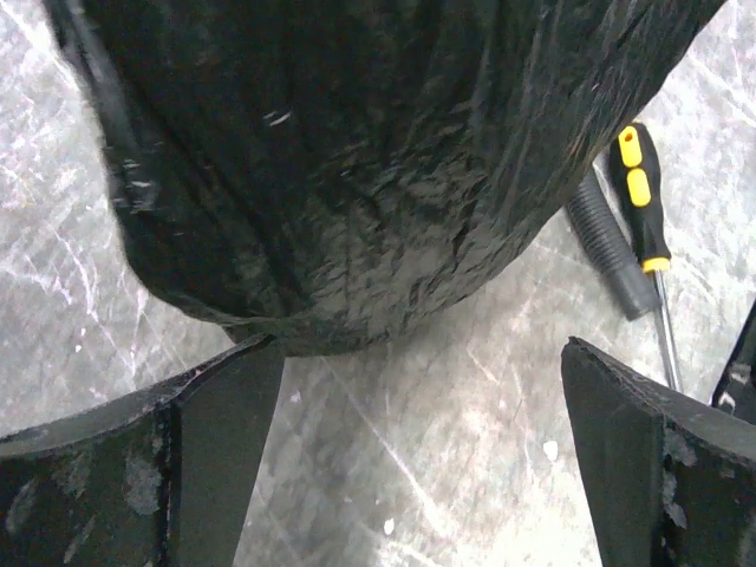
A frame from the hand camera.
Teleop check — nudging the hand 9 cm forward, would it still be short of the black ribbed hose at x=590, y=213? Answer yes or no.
yes
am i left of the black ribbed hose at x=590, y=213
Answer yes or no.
yes
